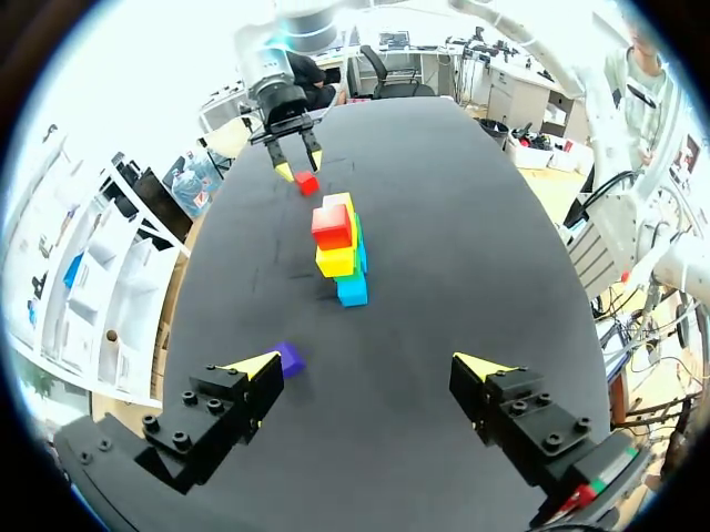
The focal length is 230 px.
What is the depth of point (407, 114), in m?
0.536
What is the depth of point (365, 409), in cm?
22.2
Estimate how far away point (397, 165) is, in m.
0.413
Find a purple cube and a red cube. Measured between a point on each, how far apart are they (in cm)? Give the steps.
Purple cube: at (292, 362), depth ≈ 22.9 cm
Red cube: at (331, 229), depth ≈ 19.8 cm
Offset in the image plane ≈ 14.3 cm
Depth offset = 22.9 - 19.8 = 3.1 cm
Distance = sqrt(offset in the image plane^2 + depth offset^2) = sqrt(14.3^2 + 3.1^2) = 14.6 cm
